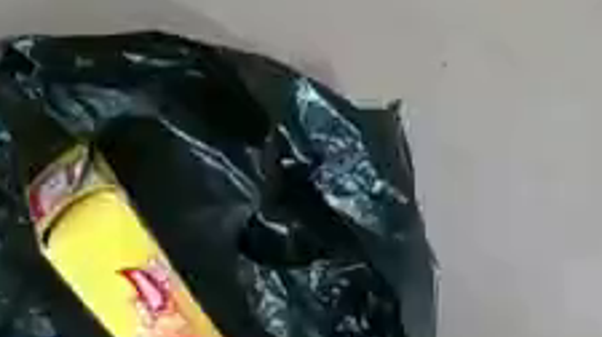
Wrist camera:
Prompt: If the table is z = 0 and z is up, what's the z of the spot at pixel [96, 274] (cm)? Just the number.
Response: 9.3

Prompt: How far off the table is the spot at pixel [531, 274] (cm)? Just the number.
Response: 0.0

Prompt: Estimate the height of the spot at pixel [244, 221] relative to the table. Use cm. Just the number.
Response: 7.5

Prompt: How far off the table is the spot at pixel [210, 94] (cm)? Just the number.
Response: 5.6

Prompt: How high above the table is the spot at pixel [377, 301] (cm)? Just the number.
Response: 7.1

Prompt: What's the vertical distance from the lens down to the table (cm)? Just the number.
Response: 44.1

